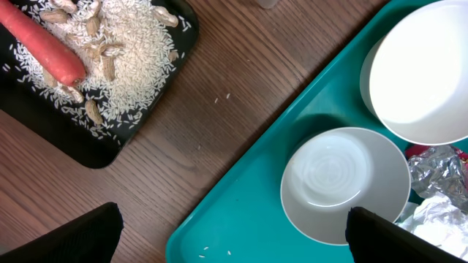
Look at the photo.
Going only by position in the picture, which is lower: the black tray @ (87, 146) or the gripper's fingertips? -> the gripper's fingertips
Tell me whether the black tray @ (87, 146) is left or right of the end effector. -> left
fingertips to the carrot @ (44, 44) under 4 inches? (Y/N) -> N
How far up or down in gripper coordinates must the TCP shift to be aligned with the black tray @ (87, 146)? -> 2.3 inches down
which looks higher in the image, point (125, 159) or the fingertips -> point (125, 159)
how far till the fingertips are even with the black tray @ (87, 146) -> approx. 6.2 inches
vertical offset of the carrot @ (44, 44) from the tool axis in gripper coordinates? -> 1.9 inches up
